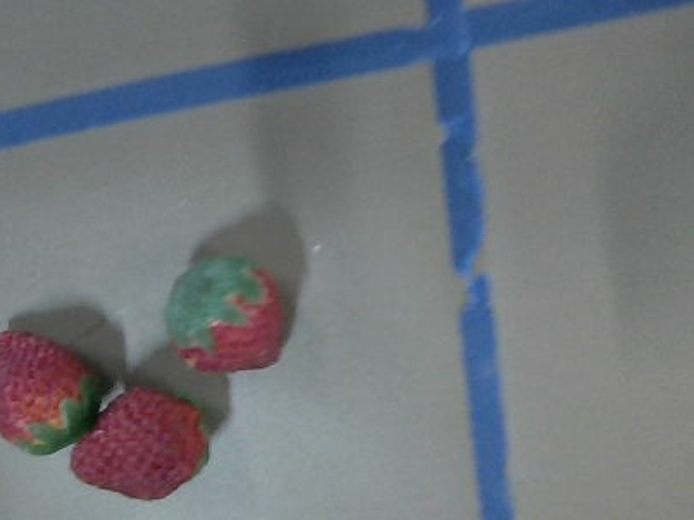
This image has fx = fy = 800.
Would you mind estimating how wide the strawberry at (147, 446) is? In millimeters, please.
32
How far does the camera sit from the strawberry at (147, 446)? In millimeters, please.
217
